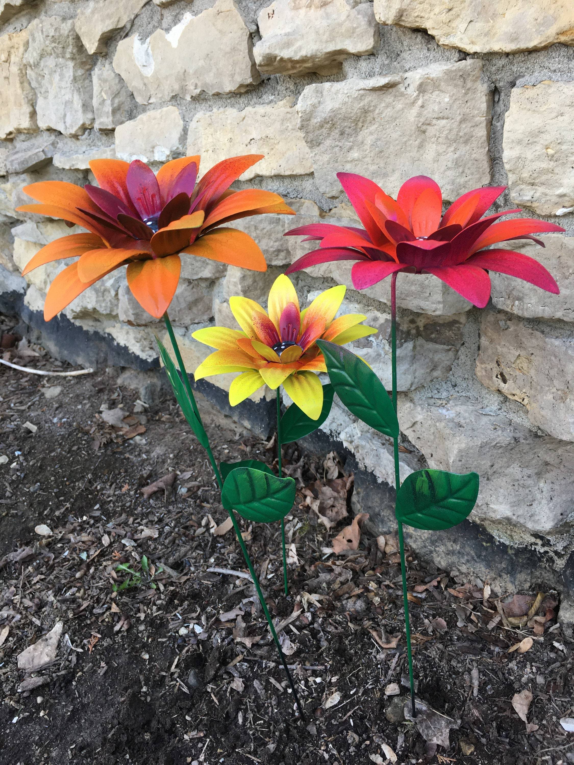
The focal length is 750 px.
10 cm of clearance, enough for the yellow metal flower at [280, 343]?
nope
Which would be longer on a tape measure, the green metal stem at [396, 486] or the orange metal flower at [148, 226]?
the green metal stem
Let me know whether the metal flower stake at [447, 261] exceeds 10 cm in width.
yep
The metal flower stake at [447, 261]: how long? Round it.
~51 cm
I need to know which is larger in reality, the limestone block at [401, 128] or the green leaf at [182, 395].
the limestone block
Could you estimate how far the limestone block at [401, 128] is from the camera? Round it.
~92 cm
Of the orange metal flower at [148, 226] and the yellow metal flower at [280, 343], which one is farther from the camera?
the yellow metal flower
